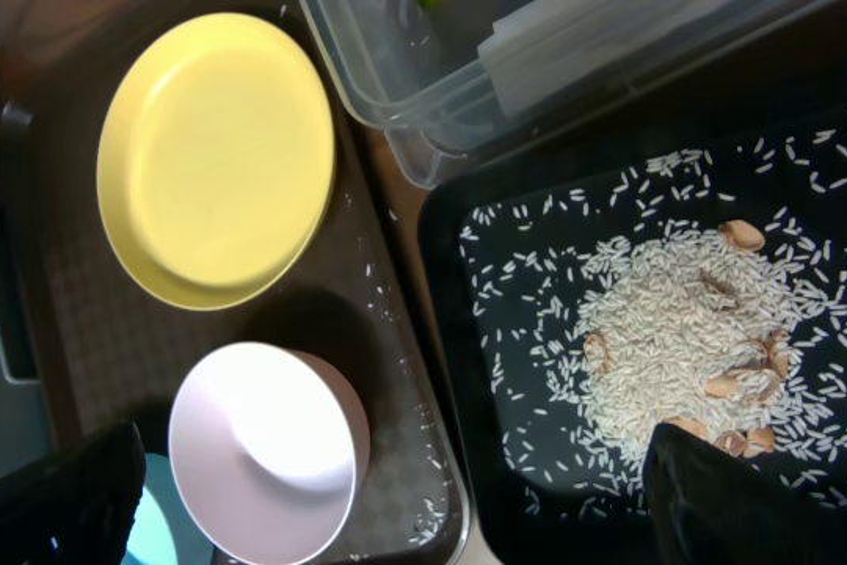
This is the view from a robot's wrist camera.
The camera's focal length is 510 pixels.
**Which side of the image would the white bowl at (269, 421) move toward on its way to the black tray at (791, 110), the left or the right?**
right

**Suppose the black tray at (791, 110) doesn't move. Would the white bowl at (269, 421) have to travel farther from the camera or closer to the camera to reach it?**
closer

